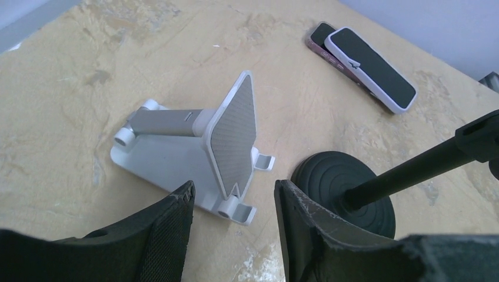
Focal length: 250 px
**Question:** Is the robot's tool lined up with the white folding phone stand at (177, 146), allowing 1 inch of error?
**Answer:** No

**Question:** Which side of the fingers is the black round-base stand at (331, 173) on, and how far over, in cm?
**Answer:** 8.3 centimeters to the right

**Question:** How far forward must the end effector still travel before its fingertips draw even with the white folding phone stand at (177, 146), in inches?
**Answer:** 2.4 inches

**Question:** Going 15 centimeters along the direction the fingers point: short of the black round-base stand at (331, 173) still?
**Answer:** No

